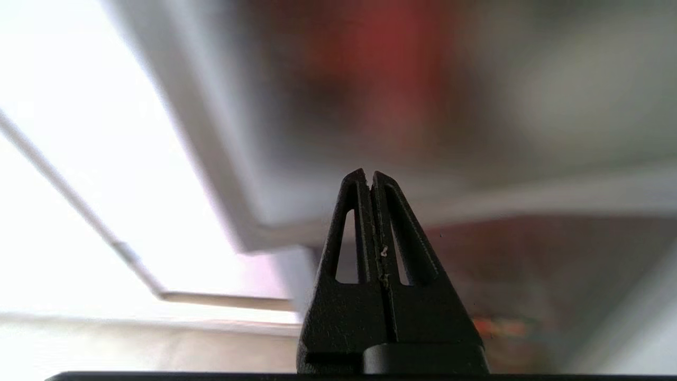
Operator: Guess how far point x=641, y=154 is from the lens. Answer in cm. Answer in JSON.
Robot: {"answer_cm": 39.3}
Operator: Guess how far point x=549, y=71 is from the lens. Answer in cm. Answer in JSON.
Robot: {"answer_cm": 35.9}
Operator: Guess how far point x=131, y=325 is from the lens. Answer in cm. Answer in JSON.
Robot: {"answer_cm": 140.0}
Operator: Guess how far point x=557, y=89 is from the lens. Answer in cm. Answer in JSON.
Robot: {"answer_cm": 36.8}
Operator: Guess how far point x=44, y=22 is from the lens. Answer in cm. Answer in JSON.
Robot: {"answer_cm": 60.5}
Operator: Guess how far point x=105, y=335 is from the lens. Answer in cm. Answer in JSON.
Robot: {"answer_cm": 138.5}
